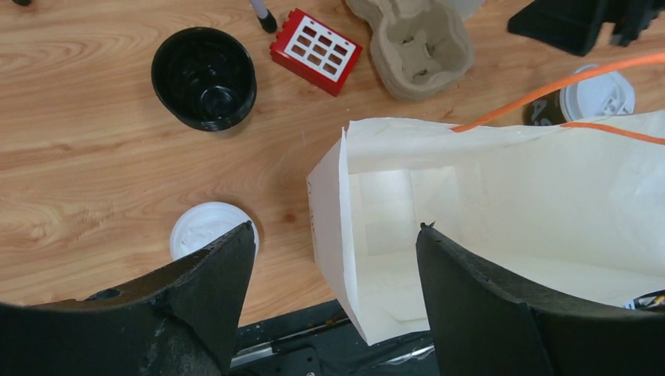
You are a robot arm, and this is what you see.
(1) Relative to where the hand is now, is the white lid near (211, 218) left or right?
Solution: left
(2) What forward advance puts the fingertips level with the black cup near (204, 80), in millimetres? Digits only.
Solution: 247
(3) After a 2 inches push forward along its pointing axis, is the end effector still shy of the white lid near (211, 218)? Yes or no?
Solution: yes
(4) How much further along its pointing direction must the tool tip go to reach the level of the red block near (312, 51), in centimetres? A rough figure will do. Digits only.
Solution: 31
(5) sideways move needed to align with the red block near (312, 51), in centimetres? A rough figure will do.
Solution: left: 3
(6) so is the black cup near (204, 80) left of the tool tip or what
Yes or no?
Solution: yes
